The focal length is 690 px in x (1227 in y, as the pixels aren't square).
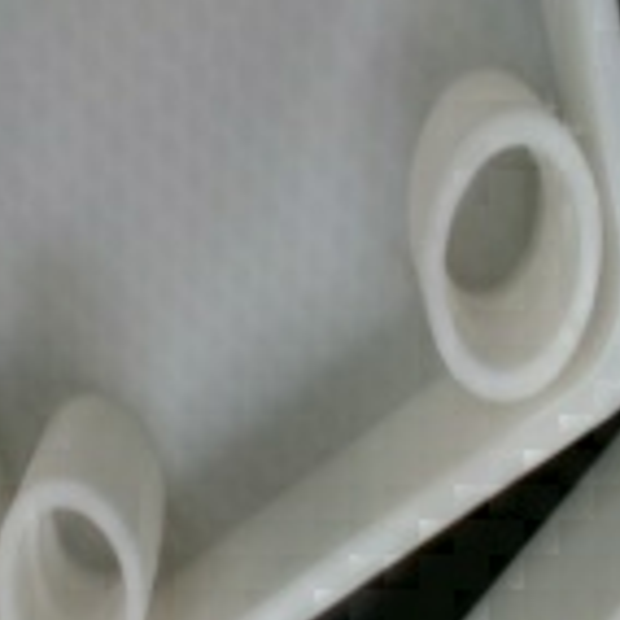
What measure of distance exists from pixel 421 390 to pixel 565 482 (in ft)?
0.129

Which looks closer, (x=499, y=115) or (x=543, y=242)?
(x=499, y=115)

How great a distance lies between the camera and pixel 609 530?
0.163 meters

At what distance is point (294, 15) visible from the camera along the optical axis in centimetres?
15.3

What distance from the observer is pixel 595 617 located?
15.5 cm

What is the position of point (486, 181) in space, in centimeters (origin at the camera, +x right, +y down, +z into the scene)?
(4.1, -1.7, 16.1)

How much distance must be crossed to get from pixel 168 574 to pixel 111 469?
28 millimetres

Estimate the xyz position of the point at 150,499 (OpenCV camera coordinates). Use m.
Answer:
(-0.039, 0.026, 0.166)

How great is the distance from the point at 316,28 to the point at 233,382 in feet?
0.170

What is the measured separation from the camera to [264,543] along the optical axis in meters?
0.173

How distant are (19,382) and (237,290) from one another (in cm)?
5.6

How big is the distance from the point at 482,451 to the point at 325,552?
0.039 m

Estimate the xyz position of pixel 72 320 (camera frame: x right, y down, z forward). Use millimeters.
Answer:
(-58, 1, 166)

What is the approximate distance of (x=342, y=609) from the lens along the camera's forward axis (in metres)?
0.183

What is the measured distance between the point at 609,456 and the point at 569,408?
2.8cm

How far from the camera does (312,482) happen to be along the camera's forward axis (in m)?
0.174

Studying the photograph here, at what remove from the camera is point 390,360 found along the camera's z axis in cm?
16.9

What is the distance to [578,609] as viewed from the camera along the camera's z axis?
0.159m

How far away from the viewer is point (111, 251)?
0.162 metres
